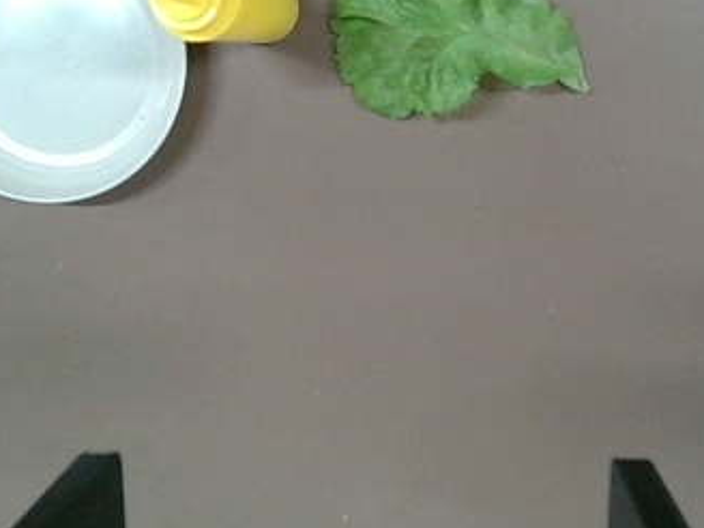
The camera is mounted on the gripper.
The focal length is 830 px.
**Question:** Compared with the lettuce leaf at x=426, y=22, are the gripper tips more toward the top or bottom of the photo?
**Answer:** Bottom.

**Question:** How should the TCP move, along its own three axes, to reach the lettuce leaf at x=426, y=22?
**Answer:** 1.3 centimetres right; 11.4 centimetres up; 38.8 centimetres forward.

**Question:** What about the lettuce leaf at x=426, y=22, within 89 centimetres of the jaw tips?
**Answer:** Yep.

